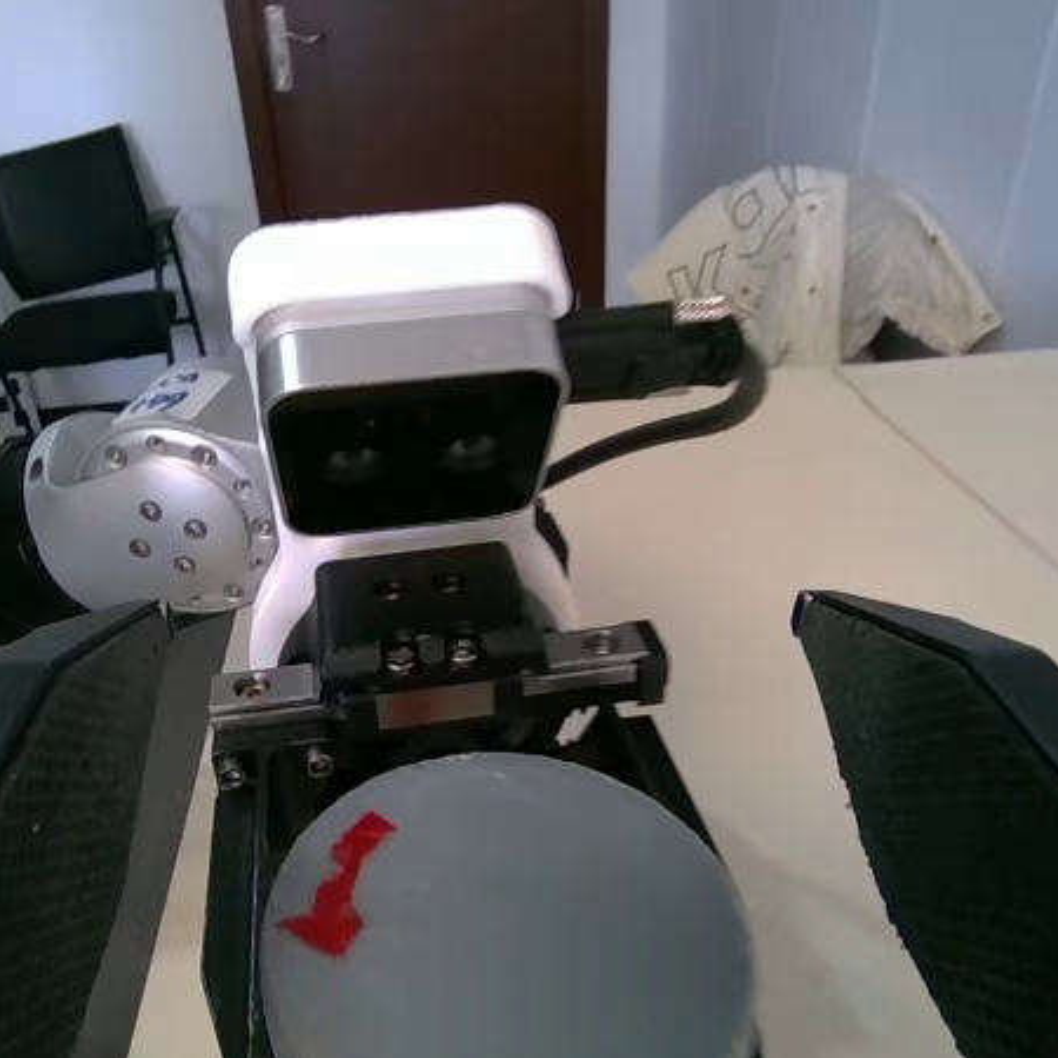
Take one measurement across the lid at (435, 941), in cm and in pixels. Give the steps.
Actual size: about 4.6 cm
Edge pixels: (262, 941), (748, 941)
Size in the image = 748 - 262 = 486 px
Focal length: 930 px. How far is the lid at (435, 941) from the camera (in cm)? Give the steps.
Distance = focal length * actual size / size in the image = 930 * 4.6 / 486 = 8.8 cm
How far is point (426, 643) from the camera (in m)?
0.146
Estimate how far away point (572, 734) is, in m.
0.161
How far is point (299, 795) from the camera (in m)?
0.143
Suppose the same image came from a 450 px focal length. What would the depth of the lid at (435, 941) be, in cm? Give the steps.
Distance = focal length * actual size / size in the image = 450 * 4.6 / 486 = 4.3 cm
